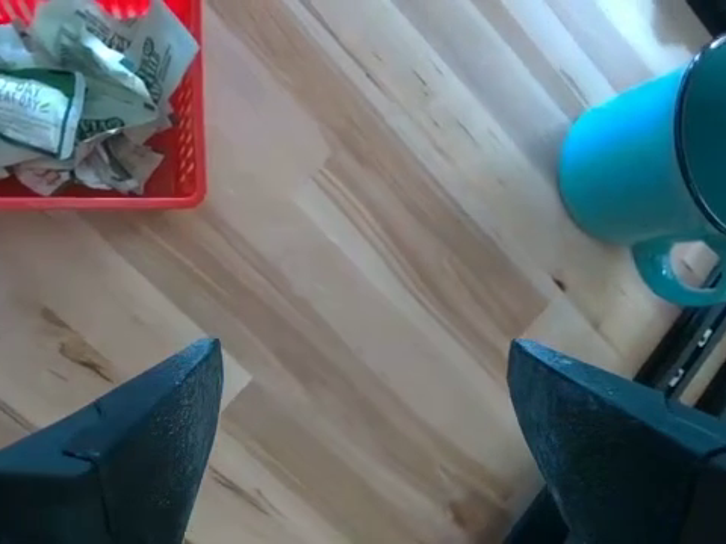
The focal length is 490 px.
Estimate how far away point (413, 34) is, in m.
0.31
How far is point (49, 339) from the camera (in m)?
0.25
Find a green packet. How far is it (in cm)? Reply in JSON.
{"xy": [23, 103], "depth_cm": 21.0}
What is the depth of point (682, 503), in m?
0.06
